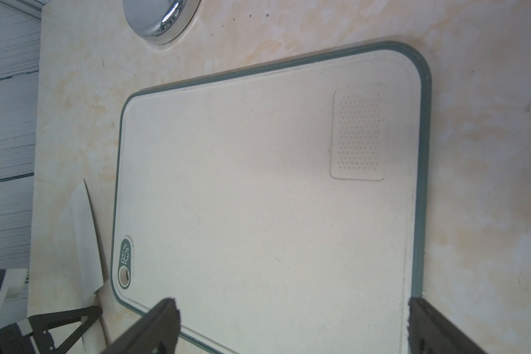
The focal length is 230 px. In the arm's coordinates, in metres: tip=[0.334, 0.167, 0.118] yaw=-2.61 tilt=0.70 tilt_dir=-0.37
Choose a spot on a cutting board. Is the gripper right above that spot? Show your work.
Cutting board: at (273, 168)
Where the gripper would land: (357, 239)
Gap right in the image ≈ -0.081 m
Gap up in the image ≈ 0.054 m
Image right, in the arm's axes = (cos(yaw), sin(yaw)) = (cos(-2.61), sin(-2.61)) = (-0.862, -0.507)
Image up, in the arm's axes = (-sin(yaw), cos(yaw)) = (0.507, -0.862)
Move = gap right · image right + gap up · image up = -0.081 · (-0.862, -0.507) + 0.054 · (0.507, -0.862) = (0.097, -0.005) m
New position = tip + move = (0.334, 0.167) + (0.097, -0.005) = (0.431, 0.162) m
Distance to move = √(0.097² + (-0.005)²) = 0.097 m
Lined up (within 0.02 m)? 0.097 ≥ 0.02, so no
